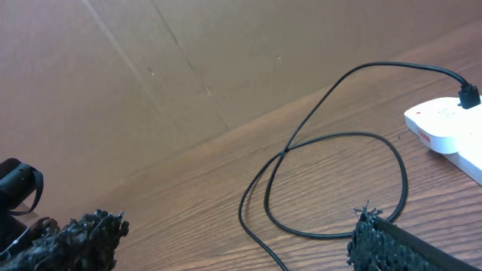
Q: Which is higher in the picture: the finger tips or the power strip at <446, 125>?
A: The power strip at <446, 125>.
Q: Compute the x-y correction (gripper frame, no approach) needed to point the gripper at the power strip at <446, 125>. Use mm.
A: Right 213 millimeters, down 24 millimeters.
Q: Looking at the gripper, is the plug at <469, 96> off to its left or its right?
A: Right.
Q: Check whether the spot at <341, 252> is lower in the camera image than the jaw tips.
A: Yes.
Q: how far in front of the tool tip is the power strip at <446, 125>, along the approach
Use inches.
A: 6.3 inches.
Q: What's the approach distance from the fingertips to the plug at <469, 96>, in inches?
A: 6.3 inches.
